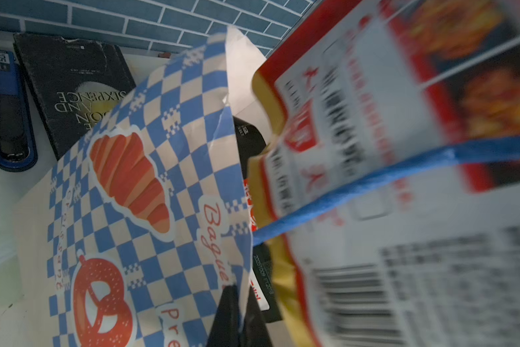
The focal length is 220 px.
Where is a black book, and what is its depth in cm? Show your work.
Location: (78, 77)
Opposite edges: (33, 97), (125, 62)
Span in the image = sqrt((125 - 33)**2 + (97 - 62)**2) = 98 px
Actual span ~ 15.5 cm
Distance from the camera = focal length * actual span / span in the image = 220 * 15.5 / 98 = 34.8 cm
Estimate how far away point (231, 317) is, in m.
0.068
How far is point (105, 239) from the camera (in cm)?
13.5
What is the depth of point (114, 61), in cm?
40.3
